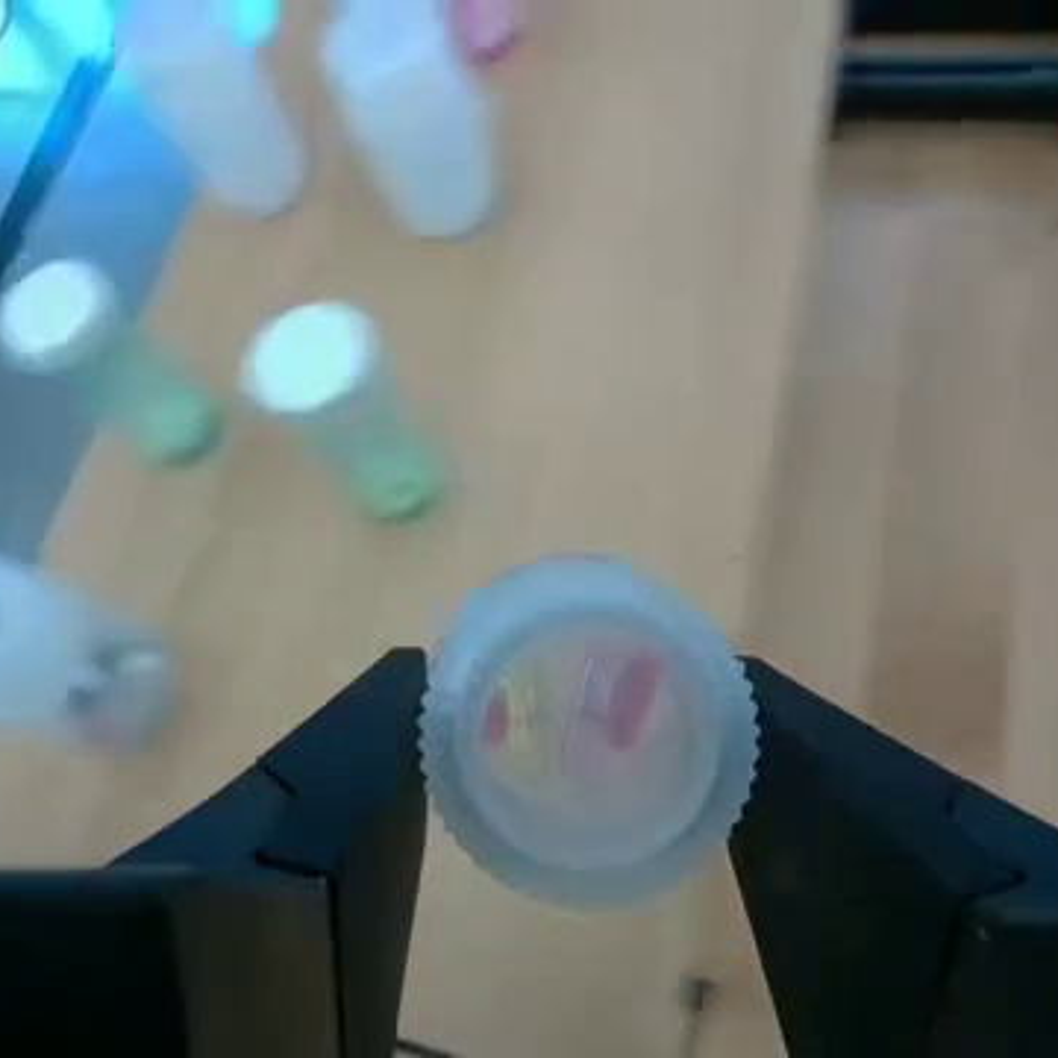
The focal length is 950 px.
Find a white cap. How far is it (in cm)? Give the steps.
Position in the image: (57, 312)
Endpoints: (0, 345), (113, 288)
Apparent size = √((113 - 0)² + (345 - 288)²) = 127 px
True size ≈ 3.0 cm
Distance = focal length · true size / apparent size = 950 · 3.0 / 127 = 22.4 cm
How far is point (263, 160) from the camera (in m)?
0.287
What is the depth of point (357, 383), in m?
0.196
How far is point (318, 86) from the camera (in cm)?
31.9
